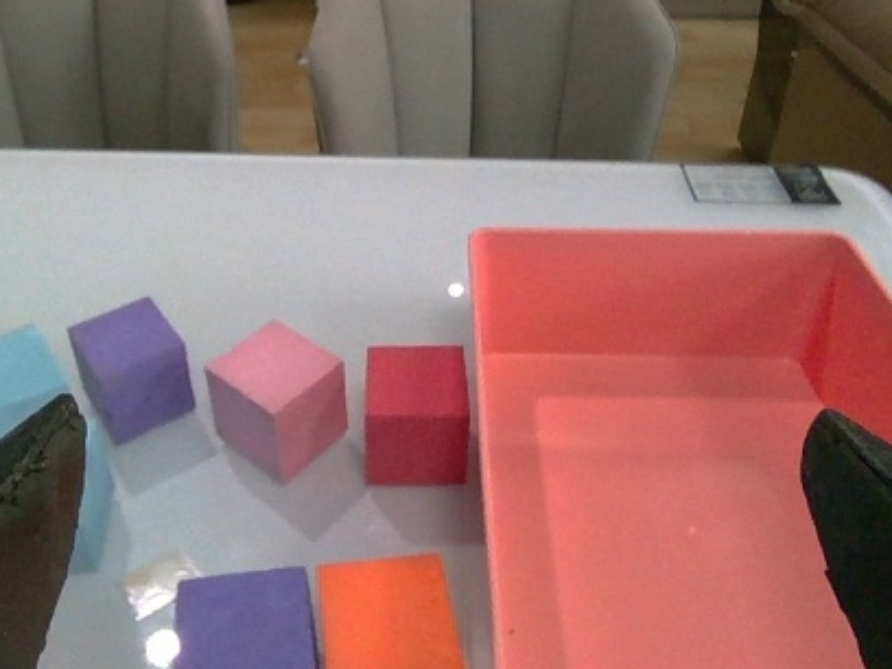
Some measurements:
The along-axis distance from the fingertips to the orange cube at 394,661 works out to 0.155 m.
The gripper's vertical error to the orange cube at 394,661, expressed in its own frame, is 0.272 m down.
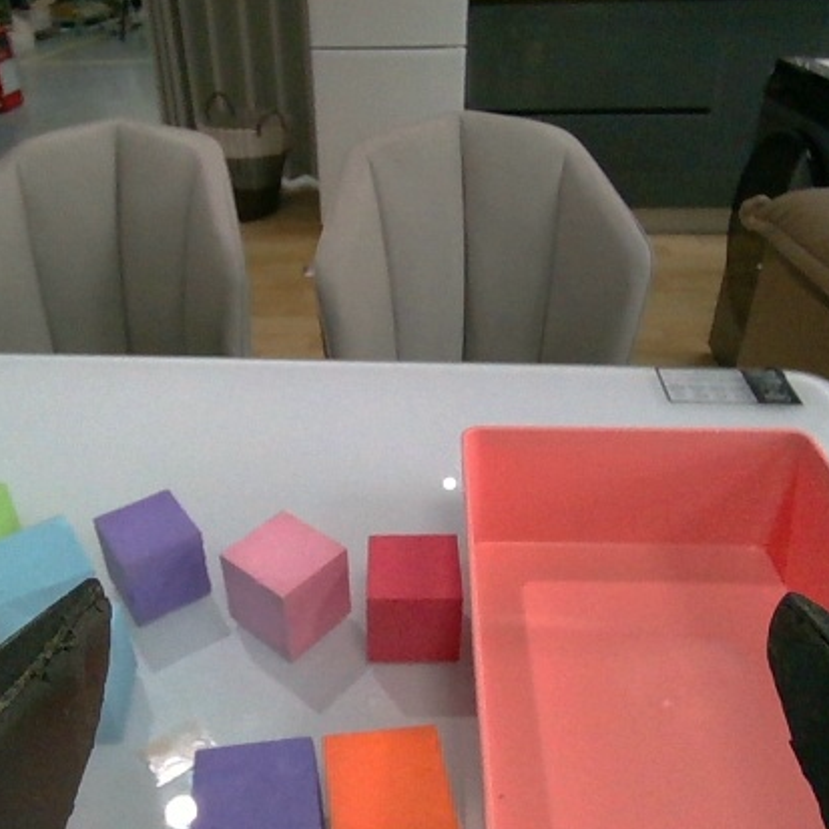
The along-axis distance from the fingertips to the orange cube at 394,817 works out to 0.158 m.
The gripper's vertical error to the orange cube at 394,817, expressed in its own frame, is 0.272 m down.
